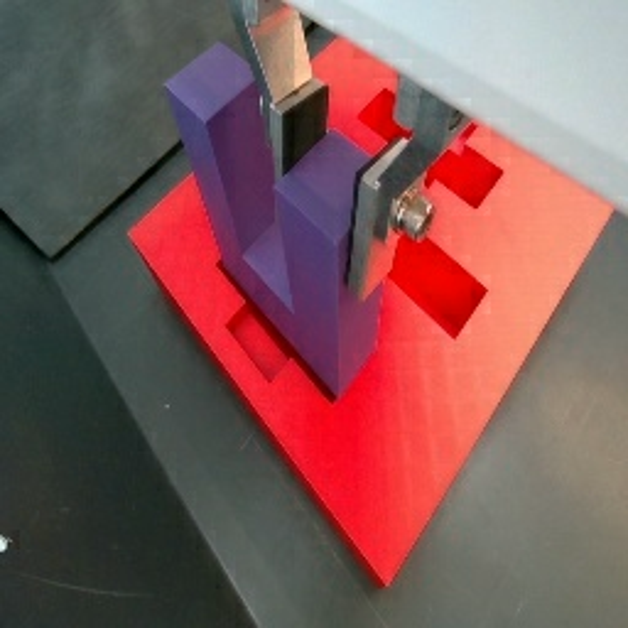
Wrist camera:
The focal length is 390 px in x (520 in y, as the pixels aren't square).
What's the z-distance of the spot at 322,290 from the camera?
I'd say 15.3 centimeters.

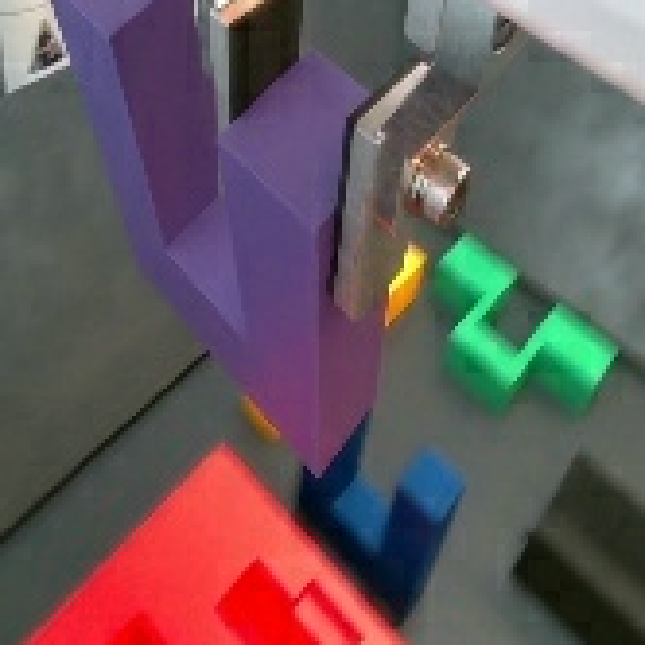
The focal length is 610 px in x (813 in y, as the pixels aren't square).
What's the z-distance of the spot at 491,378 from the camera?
I'd say 53.1 centimeters.

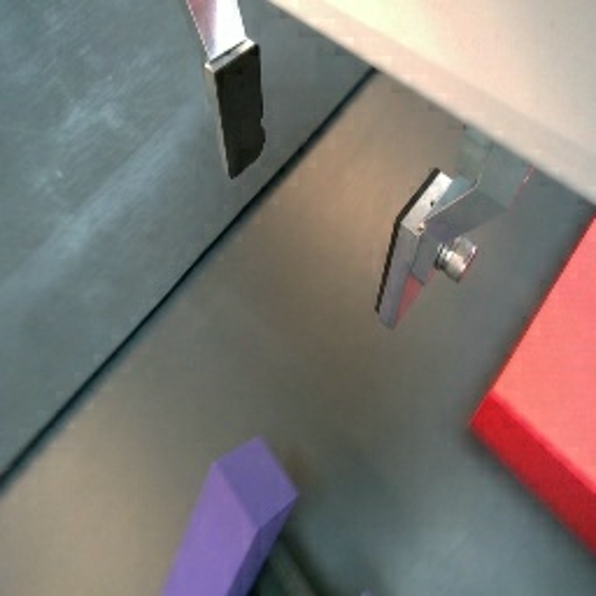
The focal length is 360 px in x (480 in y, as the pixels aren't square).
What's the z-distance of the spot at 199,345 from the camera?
I'd say 28.8 centimeters.

